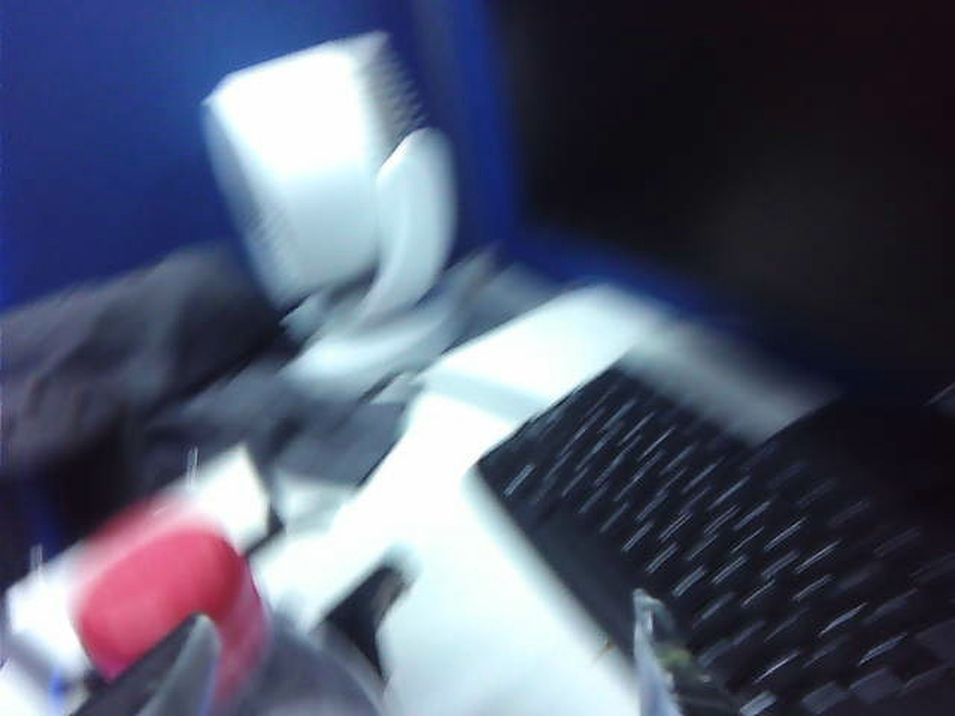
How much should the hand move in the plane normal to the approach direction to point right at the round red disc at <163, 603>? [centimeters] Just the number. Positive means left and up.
[+5.2, -2.4]

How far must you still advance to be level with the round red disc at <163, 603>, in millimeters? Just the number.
21

